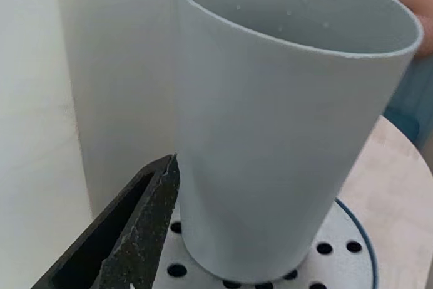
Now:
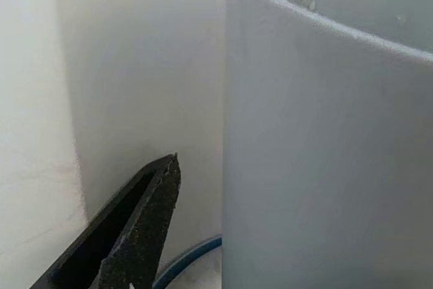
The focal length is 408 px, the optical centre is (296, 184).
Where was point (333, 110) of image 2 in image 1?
[204, 67]
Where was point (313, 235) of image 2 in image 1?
[207, 149]
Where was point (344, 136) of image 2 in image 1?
[212, 83]
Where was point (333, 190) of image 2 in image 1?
[214, 118]
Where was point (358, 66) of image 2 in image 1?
[211, 42]
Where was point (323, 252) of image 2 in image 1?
[216, 161]
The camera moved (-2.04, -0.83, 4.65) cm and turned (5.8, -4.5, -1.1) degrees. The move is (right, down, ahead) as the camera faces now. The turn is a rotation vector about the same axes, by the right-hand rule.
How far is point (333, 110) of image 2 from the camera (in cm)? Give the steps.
Same point in image 1: (204, 67)
Lens distortion: small
Without the rotation = (204, 67) rotated by (-5.8, 4.5, 1.1) degrees = (241, 111)
Parallax in x = 241 - 333 = -92 px
Pixels from centre = 241 - 296 = -55 px
Depth = (focal length * move right - pixels from centre * move ahead) / parallax = (408 * (-2.04) - (-55) * 4.65) / (-92) = (-832.32 - (-255.75)) / (-92) = -576.57 / (-92) = 6.3 cm
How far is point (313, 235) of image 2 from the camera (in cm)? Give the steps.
Same point in image 1: (207, 149)
Lens distortion: small
Without the rotation = (207, 149) rotated by (-5.8, 4.5, 1.1) degrees = (241, 189)
Parallax in x = 241 - 313 = -72 px
Pixels from centre = 241 - 296 = -55 px
Depth = (focal length * move right - pixels from centre * move ahead) / parallax = (408 * (-2.04) - (-55) * 4.65) / (-72) = (-832.32 - (-255.75)) / (-72) = -576.57 / (-72) = 8.0 cm
